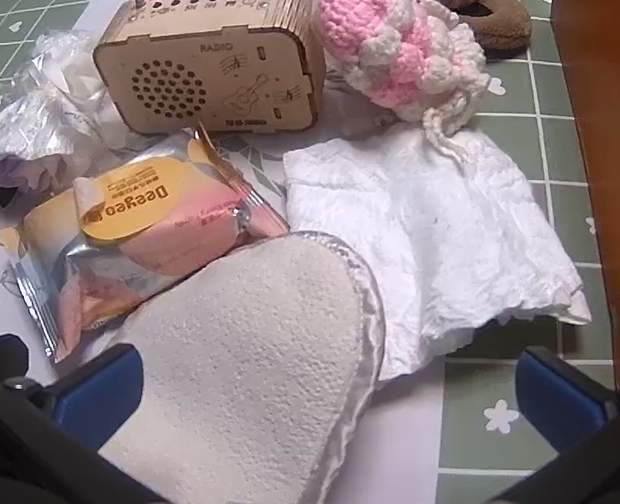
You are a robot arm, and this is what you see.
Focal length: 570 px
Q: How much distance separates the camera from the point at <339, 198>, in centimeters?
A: approximately 26.5 centimeters
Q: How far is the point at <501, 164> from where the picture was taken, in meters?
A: approximately 0.264 meters
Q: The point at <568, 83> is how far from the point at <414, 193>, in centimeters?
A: approximately 13.2 centimeters
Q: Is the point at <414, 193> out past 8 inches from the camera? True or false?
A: true
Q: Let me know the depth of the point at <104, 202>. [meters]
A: approximately 0.255 meters
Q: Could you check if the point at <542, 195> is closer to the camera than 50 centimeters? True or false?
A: true
